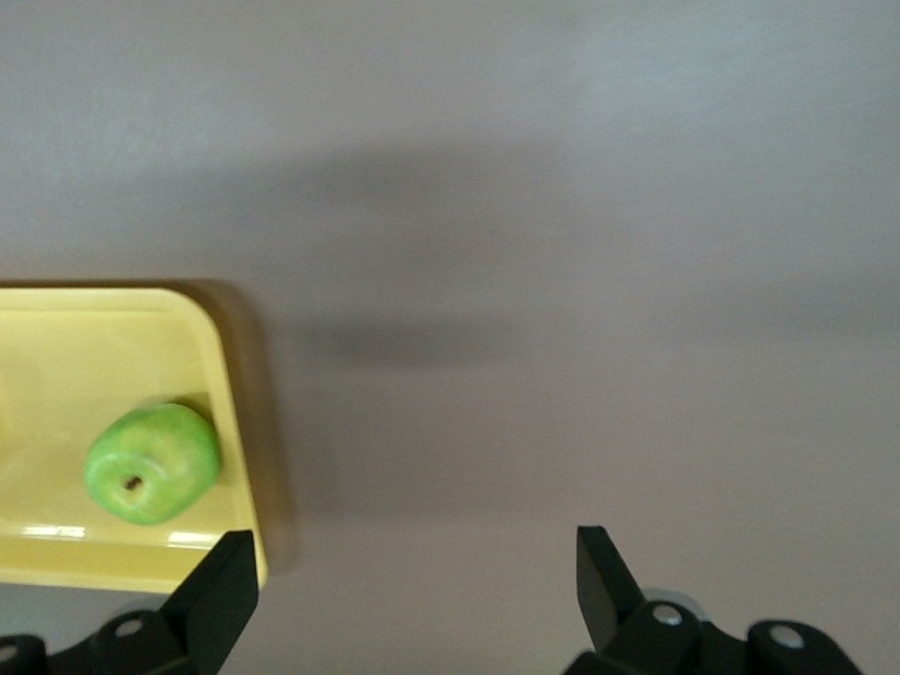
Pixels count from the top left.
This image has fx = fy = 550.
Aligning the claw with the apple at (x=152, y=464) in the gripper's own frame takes 7.2in left and 1.7in down.
